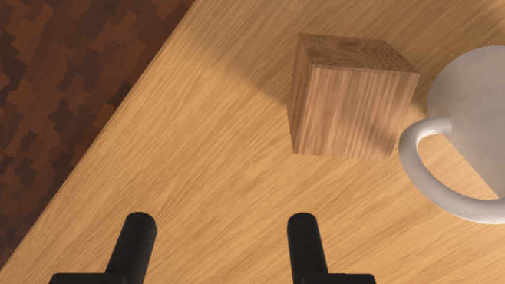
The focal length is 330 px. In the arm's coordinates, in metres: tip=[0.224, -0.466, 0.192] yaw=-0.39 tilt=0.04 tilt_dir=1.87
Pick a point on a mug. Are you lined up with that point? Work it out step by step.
Mug: pixel (504, 143)
Where the gripper would land: (235, 104)
Offset right in the picture ≈ 0.128 m
Offset up in the picture ≈ 0.019 m, ignoring height (the point only appears below the landing spot because of the viewpoint)
Picture right, in the arm's axes = (cos(yaw), sin(yaw)) = (cos(-0.39), sin(-0.39)) = (0.925, -0.380)
Picture up, in the arm's axes = (-sin(yaw), cos(yaw)) = (0.380, 0.925)
Move = offset right × picture right + offset up × picture up = 0.128 × (0.925, -0.380) + 0.019 × (0.380, 0.925) = (0.126, -0.031) m
New position = tip + move = (0.224, -0.466) + (0.126, -0.031) = (0.350, -0.497) m
Distance to move = √(0.126² + (-0.031)²) = 0.130 m
Lined up (within 0.02 m)? 0.130 ≥ 0.02, so no
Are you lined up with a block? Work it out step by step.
Block: pixel (348, 97)
Where the gripper would land: (235, 104)
Offset right in the picture ≈ 0.059 m
Offset up in the picture ≈ 0.034 m
Picture right, in the arm's axes = (cos(yaw), sin(yaw)) = (cos(-0.39), sin(-0.39)) = (0.925, -0.380)
Picture up, in the arm's axes = (-sin(yaw), cos(yaw)) = (0.380, 0.925)
Move = offset right × picture right + offset up × picture up = 0.059 × (0.925, -0.380) + 0.034 × (0.380, 0.925) = (0.067, 0.009) m
New position = tip + move = (0.224, -0.466) + (0.067, 0.009) = (0.291, -0.457) m
Distance to move = √(0.067² + 0.009²) = 0.068 m
Lined up (within 0.02 m)? 0.068 ≥ 0.02, so no
